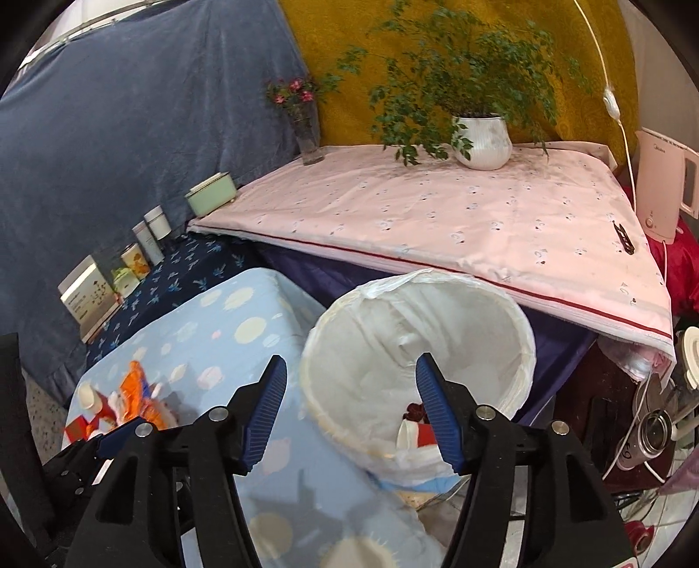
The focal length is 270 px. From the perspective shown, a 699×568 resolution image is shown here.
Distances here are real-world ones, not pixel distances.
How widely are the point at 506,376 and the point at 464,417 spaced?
0.819 feet

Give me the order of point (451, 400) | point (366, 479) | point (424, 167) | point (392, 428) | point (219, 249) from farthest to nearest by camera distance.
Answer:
point (219, 249) > point (424, 167) > point (392, 428) > point (366, 479) > point (451, 400)

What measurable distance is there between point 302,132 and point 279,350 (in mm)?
1032

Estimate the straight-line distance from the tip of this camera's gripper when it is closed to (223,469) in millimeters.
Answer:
84

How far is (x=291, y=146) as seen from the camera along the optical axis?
1177 mm

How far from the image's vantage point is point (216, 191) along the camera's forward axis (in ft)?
2.863

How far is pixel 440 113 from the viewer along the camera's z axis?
56.9 centimetres

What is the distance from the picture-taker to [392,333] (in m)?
0.403

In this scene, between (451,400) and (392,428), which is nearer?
(451,400)

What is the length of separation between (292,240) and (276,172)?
2.446ft

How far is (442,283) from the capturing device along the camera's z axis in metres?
0.342

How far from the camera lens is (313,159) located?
3.490 ft

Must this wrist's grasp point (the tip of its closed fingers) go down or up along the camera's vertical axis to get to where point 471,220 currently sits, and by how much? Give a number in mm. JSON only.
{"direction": "up", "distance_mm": 156}

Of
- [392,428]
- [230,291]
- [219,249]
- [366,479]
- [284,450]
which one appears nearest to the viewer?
[366,479]

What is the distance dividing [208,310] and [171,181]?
0.783 meters

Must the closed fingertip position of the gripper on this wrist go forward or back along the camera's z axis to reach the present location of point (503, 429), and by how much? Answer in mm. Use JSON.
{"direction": "back", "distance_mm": 64}

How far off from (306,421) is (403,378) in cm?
25.4

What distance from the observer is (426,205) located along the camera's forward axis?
0.478m

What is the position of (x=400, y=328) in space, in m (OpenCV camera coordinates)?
(0.073, 0.052, 0.400)

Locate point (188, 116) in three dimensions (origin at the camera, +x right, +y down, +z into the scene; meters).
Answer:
(-0.665, -0.720, 0.775)

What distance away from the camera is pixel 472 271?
314 millimetres

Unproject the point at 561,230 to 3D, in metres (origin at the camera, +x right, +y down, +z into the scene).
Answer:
(0.326, -0.098, 0.321)

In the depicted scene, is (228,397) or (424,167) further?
(424,167)

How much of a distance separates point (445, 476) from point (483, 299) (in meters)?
0.214

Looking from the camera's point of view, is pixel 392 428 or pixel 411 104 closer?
pixel 392 428

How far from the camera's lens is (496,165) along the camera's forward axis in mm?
539

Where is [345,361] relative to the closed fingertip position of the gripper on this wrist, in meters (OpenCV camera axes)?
(-0.010, 0.059, 0.245)
